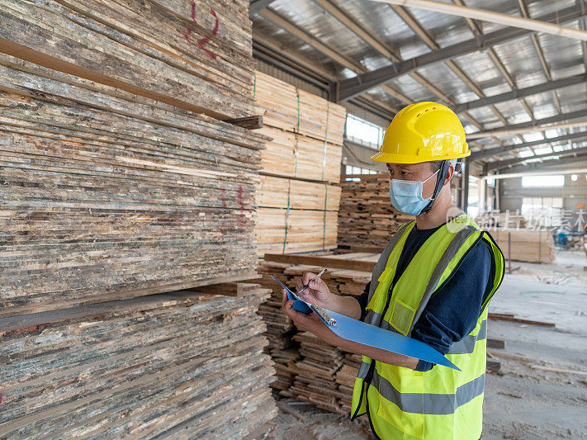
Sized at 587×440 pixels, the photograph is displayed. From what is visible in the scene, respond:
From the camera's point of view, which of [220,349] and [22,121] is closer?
[22,121]

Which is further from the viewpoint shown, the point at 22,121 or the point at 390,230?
the point at 390,230

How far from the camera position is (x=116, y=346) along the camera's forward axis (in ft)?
6.96

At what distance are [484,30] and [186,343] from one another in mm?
11266

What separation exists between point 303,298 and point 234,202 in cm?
107

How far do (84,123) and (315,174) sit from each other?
351cm

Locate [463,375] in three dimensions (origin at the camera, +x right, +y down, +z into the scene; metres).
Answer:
(0.68, 0.62, 1.60)

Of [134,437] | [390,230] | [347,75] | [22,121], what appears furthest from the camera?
[347,75]

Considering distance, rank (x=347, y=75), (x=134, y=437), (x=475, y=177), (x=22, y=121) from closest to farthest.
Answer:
(x=22, y=121) → (x=134, y=437) → (x=347, y=75) → (x=475, y=177)

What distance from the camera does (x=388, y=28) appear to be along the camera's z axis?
393 inches

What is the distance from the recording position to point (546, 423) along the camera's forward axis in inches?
150

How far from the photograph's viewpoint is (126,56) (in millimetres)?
2092

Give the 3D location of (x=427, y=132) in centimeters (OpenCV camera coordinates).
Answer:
(57, -37, 170)

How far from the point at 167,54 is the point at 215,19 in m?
0.55

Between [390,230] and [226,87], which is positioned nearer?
[226,87]

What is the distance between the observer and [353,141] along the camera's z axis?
15571 millimetres

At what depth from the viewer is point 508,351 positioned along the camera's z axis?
230 inches

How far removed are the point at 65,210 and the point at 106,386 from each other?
939mm

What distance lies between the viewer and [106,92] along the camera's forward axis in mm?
2011

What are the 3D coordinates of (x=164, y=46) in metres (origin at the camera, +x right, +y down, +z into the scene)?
(-0.72, -0.97, 2.26)

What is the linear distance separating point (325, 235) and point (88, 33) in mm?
4182

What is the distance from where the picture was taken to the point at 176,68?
2.39 metres

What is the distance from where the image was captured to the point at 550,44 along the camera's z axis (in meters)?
11.6
